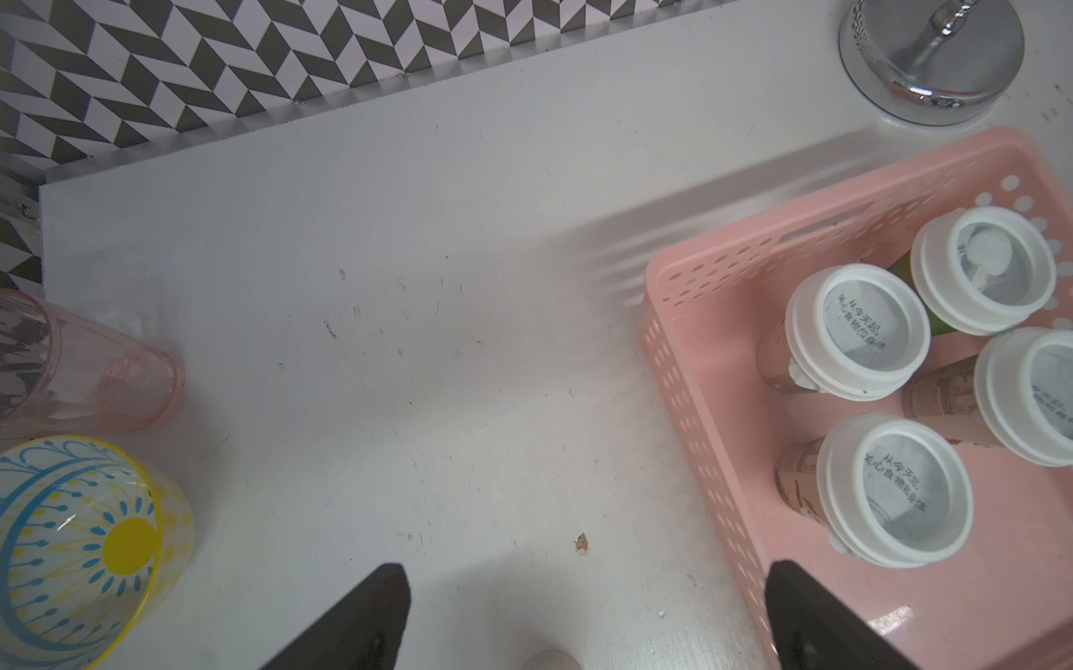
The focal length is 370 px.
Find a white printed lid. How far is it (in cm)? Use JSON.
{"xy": [858, 336], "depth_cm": 21.3}
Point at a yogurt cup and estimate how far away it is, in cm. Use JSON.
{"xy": [877, 480], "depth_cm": 19.1}
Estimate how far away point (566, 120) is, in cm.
32.8
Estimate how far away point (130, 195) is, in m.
0.302
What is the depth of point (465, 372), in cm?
27.4
